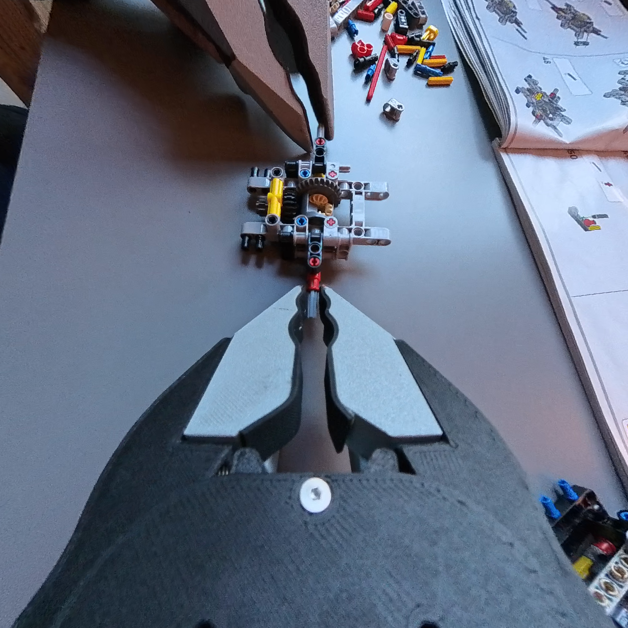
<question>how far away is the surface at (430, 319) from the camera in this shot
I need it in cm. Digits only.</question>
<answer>16.8</answer>
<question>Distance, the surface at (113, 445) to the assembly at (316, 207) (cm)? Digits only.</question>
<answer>15.9</answer>
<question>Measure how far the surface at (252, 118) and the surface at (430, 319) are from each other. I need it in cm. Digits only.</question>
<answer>18.7</answer>
